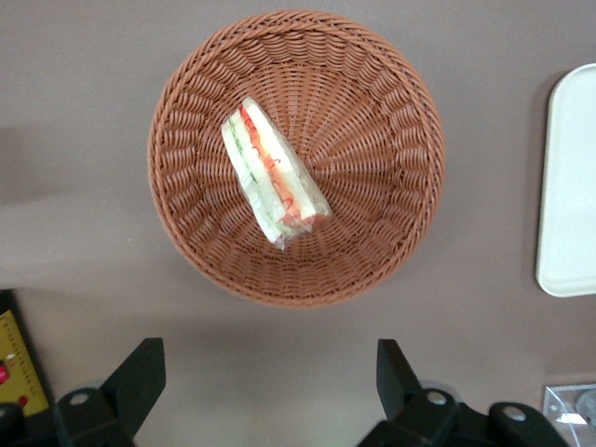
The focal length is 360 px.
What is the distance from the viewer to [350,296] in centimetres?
40.0

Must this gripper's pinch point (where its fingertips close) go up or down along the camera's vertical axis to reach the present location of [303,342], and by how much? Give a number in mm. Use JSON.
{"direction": "down", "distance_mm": 99}

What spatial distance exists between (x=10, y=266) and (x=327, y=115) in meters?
0.433

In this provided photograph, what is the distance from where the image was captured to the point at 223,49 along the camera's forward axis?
318 millimetres

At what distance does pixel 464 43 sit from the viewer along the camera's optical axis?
0.366m

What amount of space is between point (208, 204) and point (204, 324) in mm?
168

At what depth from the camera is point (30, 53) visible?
0.375 meters

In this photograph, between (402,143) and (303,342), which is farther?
(303,342)

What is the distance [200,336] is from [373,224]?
0.890 ft

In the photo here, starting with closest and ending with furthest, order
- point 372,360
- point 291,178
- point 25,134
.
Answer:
1. point 291,178
2. point 25,134
3. point 372,360

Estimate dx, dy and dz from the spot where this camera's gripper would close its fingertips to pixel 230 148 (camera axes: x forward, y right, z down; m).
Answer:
(0.186, -0.056, -0.130)

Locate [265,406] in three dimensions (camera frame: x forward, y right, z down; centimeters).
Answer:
(51.5, -5.0, 25.5)

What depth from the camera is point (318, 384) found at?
0.502 meters

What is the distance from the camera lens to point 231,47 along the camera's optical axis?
320mm

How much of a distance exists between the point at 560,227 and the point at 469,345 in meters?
0.186

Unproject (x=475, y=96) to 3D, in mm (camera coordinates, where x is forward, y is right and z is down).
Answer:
(381, 186, -140)

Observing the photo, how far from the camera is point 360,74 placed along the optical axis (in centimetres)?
35.2

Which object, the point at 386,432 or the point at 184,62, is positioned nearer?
the point at 386,432

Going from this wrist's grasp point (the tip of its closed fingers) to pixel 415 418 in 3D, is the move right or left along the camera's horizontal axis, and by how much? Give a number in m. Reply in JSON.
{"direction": "right", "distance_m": 0.043}

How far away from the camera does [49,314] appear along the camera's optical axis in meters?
0.473

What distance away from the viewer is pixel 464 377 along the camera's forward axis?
0.495 metres

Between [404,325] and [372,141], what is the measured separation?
0.244 m

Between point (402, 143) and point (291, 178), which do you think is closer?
point (291, 178)

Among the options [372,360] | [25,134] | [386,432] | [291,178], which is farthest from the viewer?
[372,360]

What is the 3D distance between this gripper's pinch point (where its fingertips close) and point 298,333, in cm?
32.6

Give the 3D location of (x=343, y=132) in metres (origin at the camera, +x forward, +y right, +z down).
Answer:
(0.379, 0.045, -0.101)

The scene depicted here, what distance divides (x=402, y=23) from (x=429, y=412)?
1.225 ft
